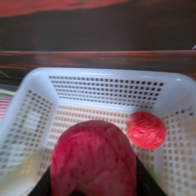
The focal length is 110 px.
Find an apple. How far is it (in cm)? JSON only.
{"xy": [94, 152], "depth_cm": 6.3}
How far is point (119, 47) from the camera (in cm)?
16.6
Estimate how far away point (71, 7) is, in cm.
13.0
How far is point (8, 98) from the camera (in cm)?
27.0
